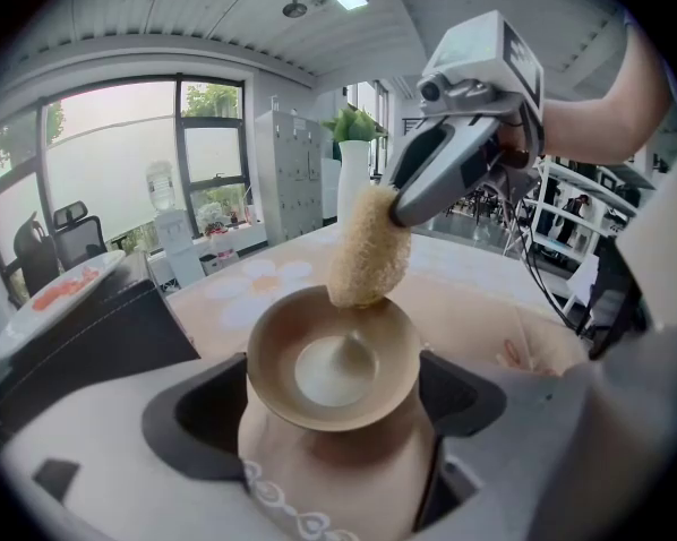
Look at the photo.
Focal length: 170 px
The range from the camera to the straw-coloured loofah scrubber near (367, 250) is 11 cm.
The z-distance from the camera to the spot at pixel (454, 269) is 29 cm.
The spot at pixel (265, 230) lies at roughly 247 cm from the camera.
